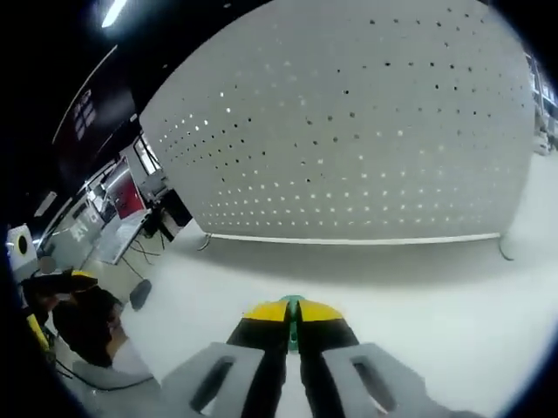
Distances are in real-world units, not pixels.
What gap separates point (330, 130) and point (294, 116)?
0.04 meters

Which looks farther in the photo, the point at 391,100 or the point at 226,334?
the point at 226,334

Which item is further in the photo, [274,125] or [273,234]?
[273,234]

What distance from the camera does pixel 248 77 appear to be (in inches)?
6.85

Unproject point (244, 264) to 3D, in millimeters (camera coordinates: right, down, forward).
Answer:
(-90, 100, 348)

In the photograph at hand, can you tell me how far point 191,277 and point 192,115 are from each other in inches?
13.39

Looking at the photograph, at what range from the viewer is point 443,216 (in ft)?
0.65

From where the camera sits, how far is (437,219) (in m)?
0.21

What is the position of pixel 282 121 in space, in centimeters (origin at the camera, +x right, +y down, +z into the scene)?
(-1.0, -11.3, 20.4)

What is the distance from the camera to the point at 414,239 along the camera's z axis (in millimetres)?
252

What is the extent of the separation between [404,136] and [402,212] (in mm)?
110

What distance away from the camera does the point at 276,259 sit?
332 mm

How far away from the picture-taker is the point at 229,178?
0.989 feet

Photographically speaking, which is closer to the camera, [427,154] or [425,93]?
[425,93]

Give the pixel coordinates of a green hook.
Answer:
(292, 306)

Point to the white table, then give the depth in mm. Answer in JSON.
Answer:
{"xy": [419, 295], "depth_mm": 183}

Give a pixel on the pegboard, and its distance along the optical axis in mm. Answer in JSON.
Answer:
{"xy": [349, 139], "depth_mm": 192}

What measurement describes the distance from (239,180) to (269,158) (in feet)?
0.25

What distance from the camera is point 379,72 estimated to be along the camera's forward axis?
0.13 meters

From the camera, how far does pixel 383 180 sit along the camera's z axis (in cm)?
20.8
